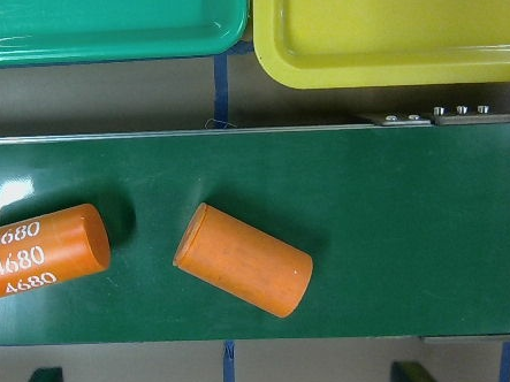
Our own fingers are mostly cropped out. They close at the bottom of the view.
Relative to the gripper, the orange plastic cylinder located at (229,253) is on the right.
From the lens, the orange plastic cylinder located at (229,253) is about thirteen inches away.
